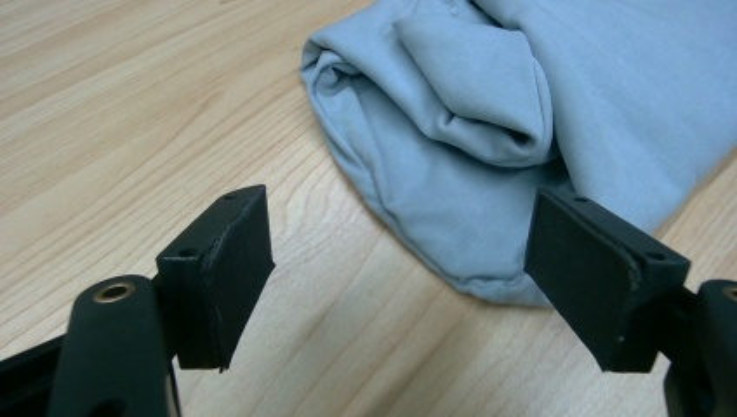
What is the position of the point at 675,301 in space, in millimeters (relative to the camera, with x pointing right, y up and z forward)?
(53, -16, 64)

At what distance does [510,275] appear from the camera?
12.6cm

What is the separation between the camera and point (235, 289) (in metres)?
0.080

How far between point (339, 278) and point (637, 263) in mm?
88

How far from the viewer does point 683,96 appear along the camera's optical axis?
0.472ft

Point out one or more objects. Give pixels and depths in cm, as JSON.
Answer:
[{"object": "thick rounded roll", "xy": [452, 112], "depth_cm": 14.0}]

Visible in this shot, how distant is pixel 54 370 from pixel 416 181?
0.374 ft

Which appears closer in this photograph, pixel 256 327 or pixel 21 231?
pixel 256 327

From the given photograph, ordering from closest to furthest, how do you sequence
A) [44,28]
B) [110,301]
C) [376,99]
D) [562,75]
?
[110,301]
[562,75]
[376,99]
[44,28]

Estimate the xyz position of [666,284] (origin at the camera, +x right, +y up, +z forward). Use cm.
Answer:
(5.0, -1.3, 6.3)

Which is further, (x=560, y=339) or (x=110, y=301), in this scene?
(x=560, y=339)

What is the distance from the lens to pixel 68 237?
14.1 centimetres

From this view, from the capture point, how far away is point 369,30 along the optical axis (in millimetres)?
159

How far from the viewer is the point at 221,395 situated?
0.370 feet

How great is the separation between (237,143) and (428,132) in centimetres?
8.1

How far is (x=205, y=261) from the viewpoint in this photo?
69 millimetres

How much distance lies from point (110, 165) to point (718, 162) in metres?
0.245

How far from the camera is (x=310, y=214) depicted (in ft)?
0.468
